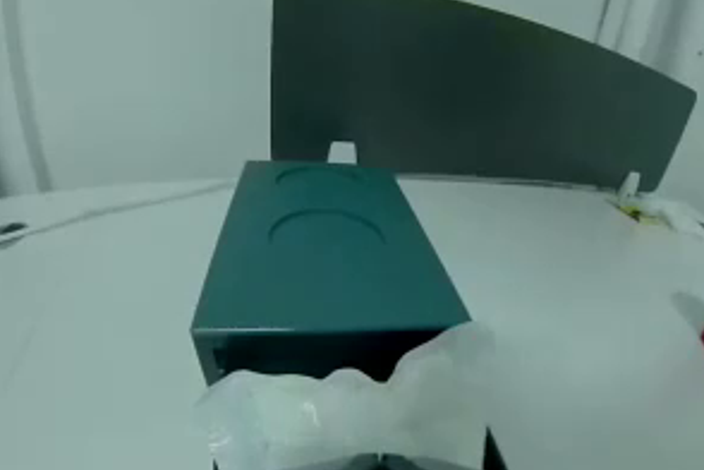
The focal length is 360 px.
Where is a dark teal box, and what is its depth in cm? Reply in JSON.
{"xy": [326, 269], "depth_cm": 22.1}
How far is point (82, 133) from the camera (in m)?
0.42
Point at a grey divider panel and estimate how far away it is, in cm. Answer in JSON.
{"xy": [475, 87], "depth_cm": 46.0}
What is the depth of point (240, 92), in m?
0.47
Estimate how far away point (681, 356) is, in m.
0.30
